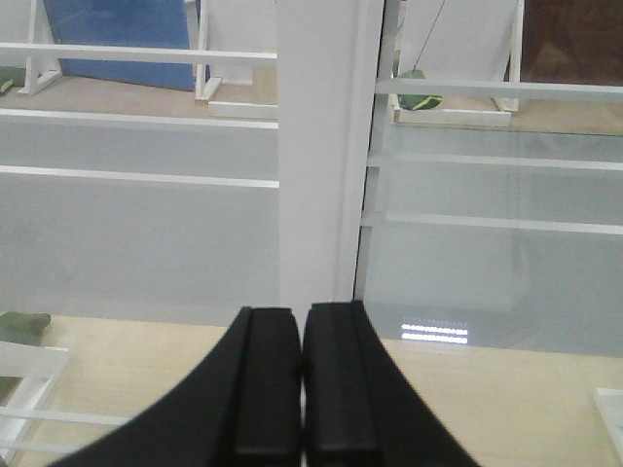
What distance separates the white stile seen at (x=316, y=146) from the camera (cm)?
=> I'd say 40.5 cm.
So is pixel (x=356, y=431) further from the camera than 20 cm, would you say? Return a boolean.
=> False
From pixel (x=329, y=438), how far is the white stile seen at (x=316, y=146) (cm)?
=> Roughly 34.4 cm in a straight line.
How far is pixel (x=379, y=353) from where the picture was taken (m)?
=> Close to 0.096 m.
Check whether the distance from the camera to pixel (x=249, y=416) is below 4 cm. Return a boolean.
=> False
